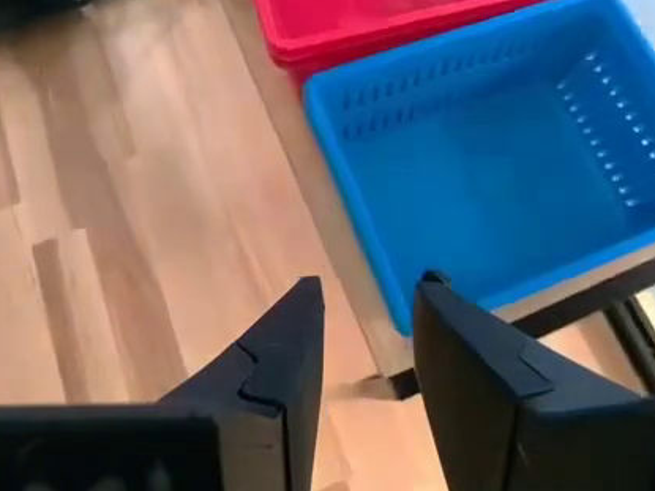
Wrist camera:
Question: Should the TCP slide left or right to align with the blue baskets @ (518, 131)?
Answer: right

Question: how far ahead of the gripper tips is the blue baskets @ (518, 131) along its axis
A rough figure will do.
Answer: 20 cm

